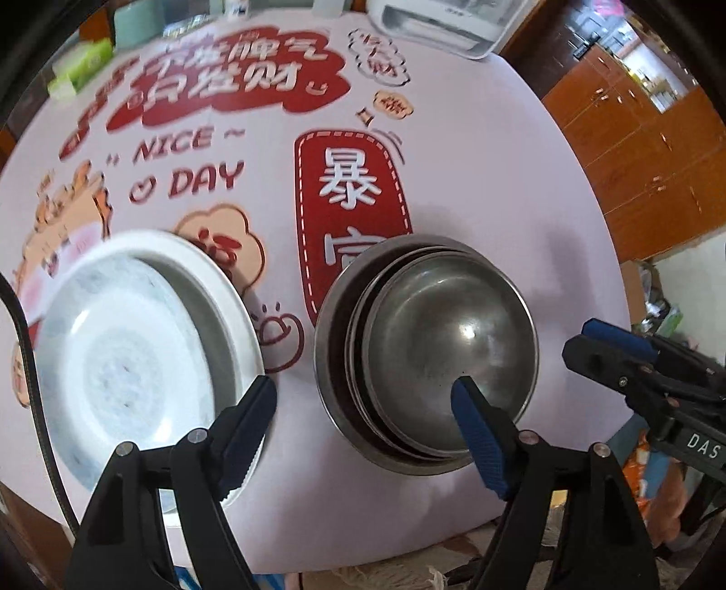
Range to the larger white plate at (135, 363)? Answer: around 14.6 cm
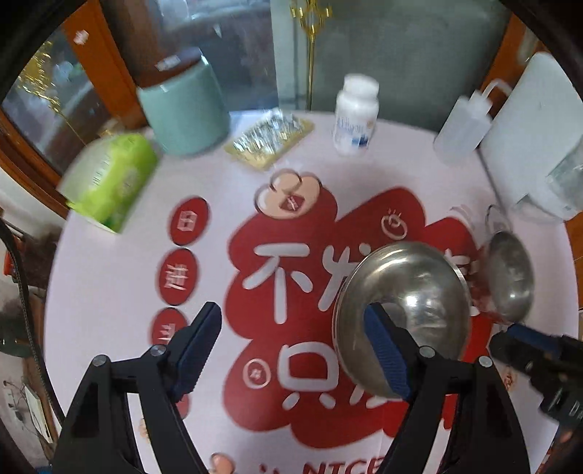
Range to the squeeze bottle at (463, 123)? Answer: around 20.2 cm
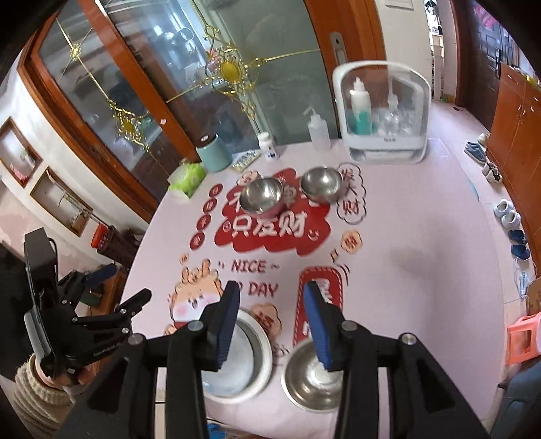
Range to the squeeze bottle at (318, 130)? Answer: around 57.5 cm
